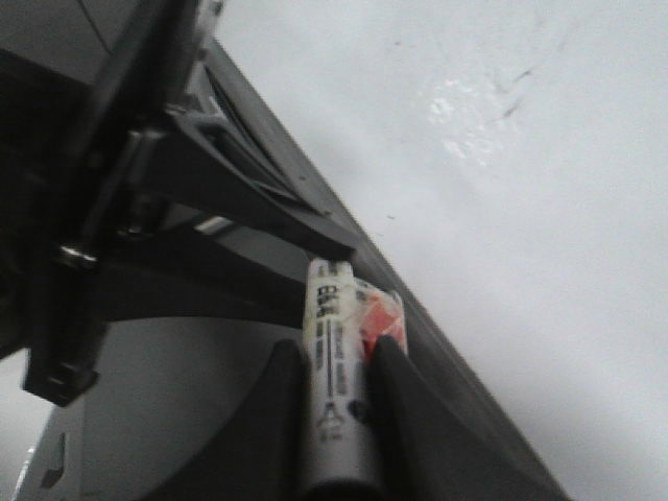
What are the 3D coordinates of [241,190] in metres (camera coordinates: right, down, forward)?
(-0.028, -0.014, 0.148)

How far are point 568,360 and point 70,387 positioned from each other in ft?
0.61

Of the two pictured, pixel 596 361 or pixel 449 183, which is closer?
pixel 596 361

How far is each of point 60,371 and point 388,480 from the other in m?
0.14

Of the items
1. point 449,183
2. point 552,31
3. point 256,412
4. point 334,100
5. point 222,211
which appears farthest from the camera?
point 334,100

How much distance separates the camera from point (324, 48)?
11.94 inches

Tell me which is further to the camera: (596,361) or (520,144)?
(520,144)

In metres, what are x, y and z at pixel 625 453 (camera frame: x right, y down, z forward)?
(0.105, 0.078, 0.188)

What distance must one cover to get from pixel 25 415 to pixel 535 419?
1.200ft

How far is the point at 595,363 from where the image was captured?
7.71 inches

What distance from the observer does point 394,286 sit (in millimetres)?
261

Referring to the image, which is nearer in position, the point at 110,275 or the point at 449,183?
the point at 110,275

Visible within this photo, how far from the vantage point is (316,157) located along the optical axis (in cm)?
30.5

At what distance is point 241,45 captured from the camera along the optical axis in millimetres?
364

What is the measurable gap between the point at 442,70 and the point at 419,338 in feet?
0.43

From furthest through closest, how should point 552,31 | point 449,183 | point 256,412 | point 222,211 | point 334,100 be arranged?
point 334,100, point 449,183, point 552,31, point 222,211, point 256,412

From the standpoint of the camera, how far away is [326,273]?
147 mm

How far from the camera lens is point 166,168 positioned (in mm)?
144

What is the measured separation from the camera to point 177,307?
0.16 metres

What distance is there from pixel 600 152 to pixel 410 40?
0.367 ft

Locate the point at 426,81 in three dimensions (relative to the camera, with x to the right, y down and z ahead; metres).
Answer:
(0.043, -0.078, 0.252)

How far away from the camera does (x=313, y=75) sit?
0.31m

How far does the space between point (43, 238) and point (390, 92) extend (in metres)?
0.18
